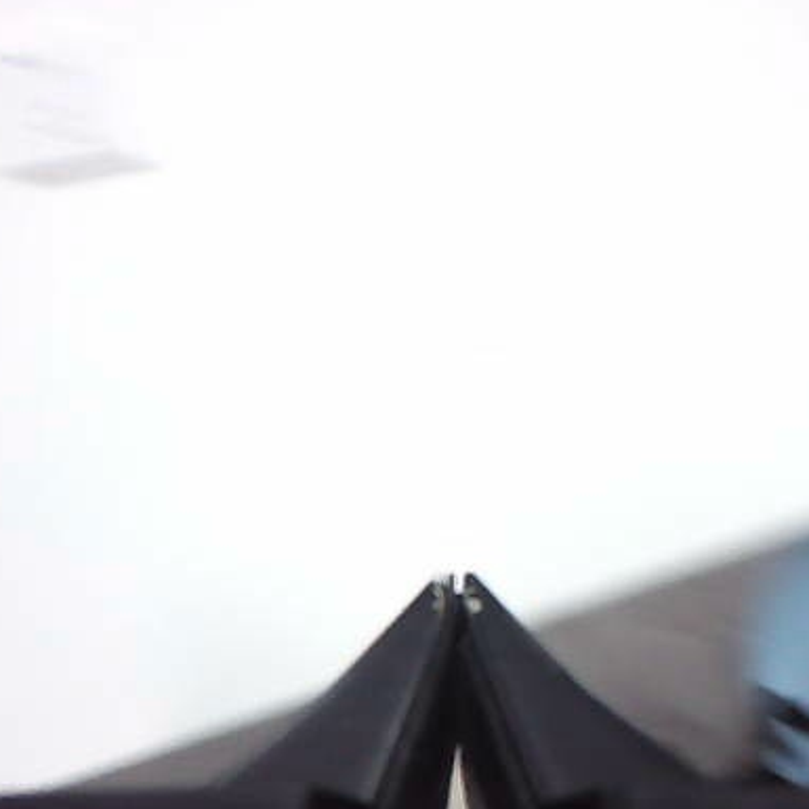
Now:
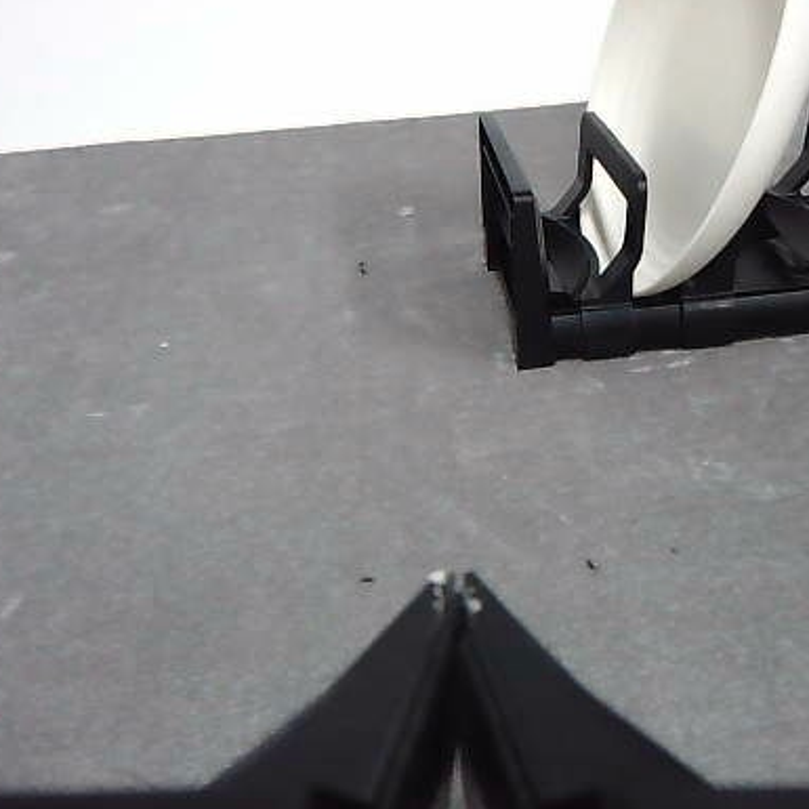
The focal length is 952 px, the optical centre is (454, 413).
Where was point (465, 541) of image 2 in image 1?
out of view
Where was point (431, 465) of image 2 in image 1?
out of view
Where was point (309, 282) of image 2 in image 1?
out of view
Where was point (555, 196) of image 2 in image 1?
out of view
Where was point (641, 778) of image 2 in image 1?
on the gripper
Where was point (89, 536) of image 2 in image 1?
out of view
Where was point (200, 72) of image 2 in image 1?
[25, 759]
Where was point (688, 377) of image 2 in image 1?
out of view
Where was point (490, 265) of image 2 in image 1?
out of view
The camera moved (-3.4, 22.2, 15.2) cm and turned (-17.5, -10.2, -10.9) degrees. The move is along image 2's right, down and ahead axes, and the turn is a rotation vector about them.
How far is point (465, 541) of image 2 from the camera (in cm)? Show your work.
In image 1: out of view, so can't triangulate
Depth by eye ≈ 31.7 cm
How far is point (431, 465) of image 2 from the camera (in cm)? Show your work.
In image 1: out of view, so can't triangulate
Depth by eye ≈ 35.3 cm
